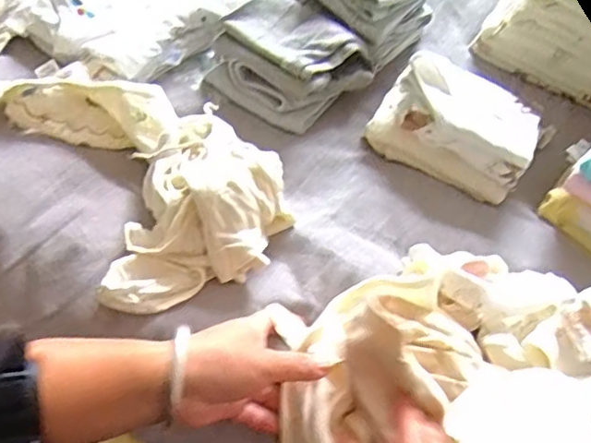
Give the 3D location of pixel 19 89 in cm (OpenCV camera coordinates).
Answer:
(-24.2, -11.5, 52.2)

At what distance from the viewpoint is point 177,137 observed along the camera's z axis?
510mm

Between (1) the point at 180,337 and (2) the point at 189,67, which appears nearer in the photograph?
(1) the point at 180,337

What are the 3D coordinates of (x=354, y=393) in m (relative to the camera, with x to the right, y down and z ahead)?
(0.040, 0.119, 0.416)

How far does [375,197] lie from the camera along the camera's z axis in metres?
0.572

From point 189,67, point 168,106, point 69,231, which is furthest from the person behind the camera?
point 189,67

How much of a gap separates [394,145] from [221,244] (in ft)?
0.790

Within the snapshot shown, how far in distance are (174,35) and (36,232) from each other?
0.831ft

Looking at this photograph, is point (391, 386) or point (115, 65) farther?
point (115, 65)

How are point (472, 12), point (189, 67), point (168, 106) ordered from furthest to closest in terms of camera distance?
point (472, 12) > point (189, 67) > point (168, 106)

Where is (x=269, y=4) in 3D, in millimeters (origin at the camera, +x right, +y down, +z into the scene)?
(-28, -227, 636)

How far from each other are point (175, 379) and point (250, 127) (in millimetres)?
330

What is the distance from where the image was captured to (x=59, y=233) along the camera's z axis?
475mm

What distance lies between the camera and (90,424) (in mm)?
333

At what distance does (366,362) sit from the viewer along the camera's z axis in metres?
0.409

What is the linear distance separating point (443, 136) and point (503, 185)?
0.249 feet

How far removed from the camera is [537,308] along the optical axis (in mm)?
476

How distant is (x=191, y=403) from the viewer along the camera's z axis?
1.173 ft

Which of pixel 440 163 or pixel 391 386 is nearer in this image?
pixel 391 386

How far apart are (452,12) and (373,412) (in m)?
0.559

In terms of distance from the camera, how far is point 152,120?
53.8 centimetres

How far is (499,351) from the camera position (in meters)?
0.457
